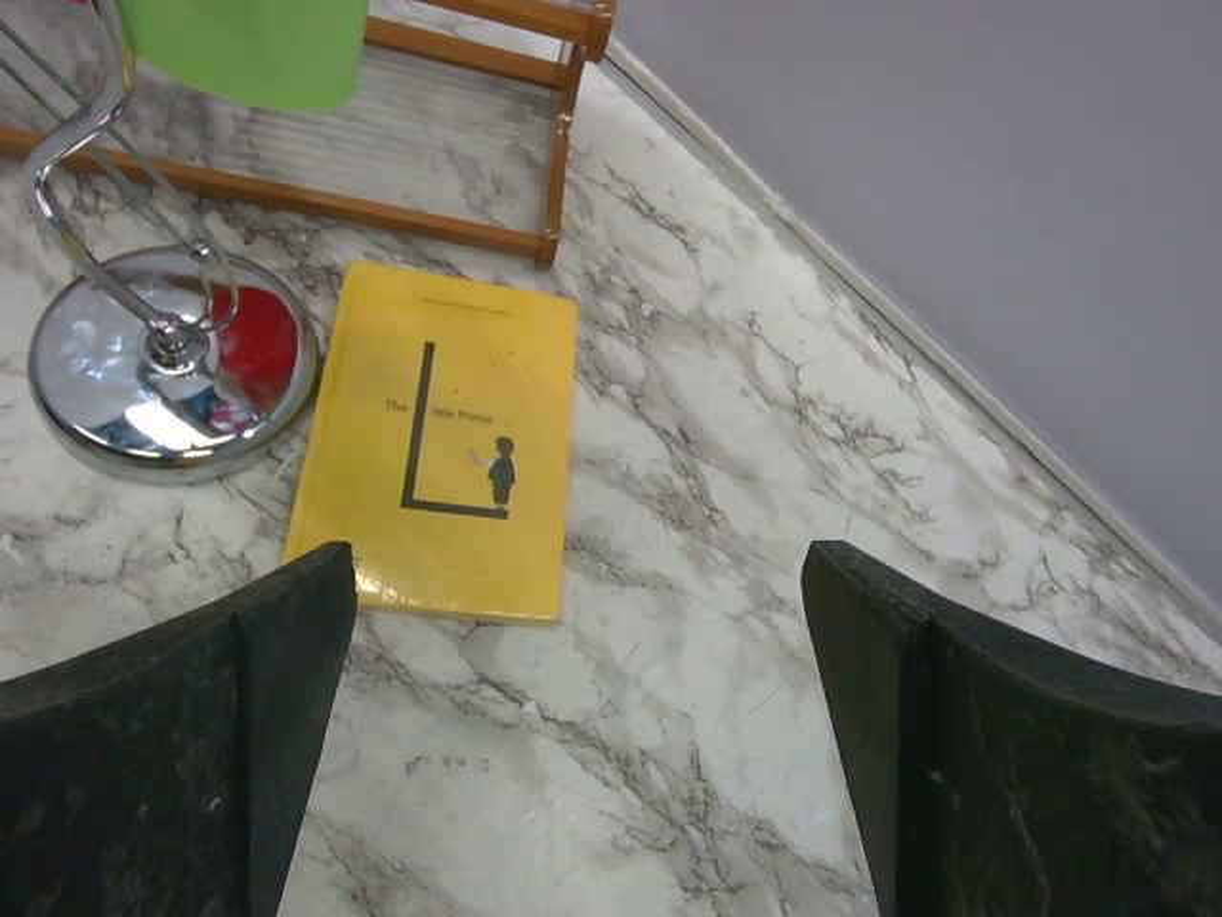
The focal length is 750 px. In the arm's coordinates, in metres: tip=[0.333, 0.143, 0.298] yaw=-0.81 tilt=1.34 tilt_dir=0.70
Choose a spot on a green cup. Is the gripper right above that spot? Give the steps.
Green cup: pixel (287, 56)
Spot straight below the gripper: (455, 724)
Error right in the picture: about -0.091 m
Error up in the picture: about 0.181 m
Picture right, in the arm's axes = (cos(yaw), sin(yaw)) = (cos(-0.81), sin(-0.81)) = (0.689, -0.724)
Picture up, in the arm's axes = (-sin(yaw), cos(yaw)) = (0.724, 0.689)
Move = error right * picture right + error up * picture up = -0.091 * (0.689, -0.724) + 0.181 * (0.724, 0.689) = (0.068, 0.191) m
New position = tip + move = (0.333, 0.143) + (0.068, 0.191) = (0.401, 0.334) m
Distance to move = sqrt(0.068^2 + 0.191^2) = 0.203 m
Lined up (within 0.02 m)? 0.203 >= 0.02, so no
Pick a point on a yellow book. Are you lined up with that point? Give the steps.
Yellow book: pixel (434, 469)
Spot straight below the gripper: (455, 724)
Error right in the picture: about -0.025 m
Error up in the picture: about 0.137 m
Picture right, in the arm's axes = (cos(yaw), sin(yaw)) = (cos(-0.81), sin(-0.81)) = (0.689, -0.724)
Picture up, in the arm's axes = (-sin(yaw), cos(yaw)) = (0.724, 0.689)
Move = error right * picture right + error up * picture up = -0.025 * (0.689, -0.724) + 0.137 * (0.724, 0.689) = (0.082, 0.112) m
New position = tip + move = (0.333, 0.143) + (0.082, 0.112) = (0.415, 0.255) m
Distance to move = sqrt(0.082^2 + 0.112^2) = 0.139 m
Lined up (within 0.02 m)? 0.139 >= 0.02, so no
